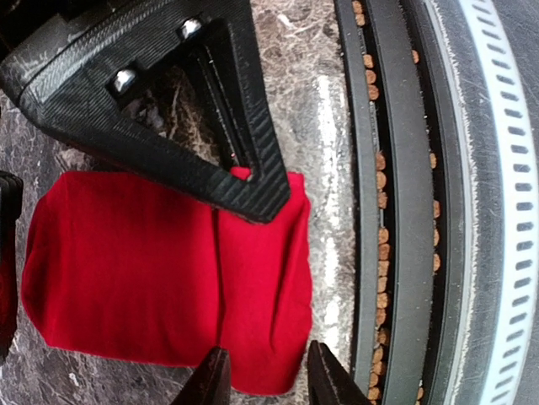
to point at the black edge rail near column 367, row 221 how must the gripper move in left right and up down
I'd say 1.7 in to the right and 1.2 in up.
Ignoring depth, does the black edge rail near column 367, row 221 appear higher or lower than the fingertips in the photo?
The black edge rail near column 367, row 221 is higher in the photo.
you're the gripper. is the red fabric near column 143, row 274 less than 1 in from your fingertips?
no
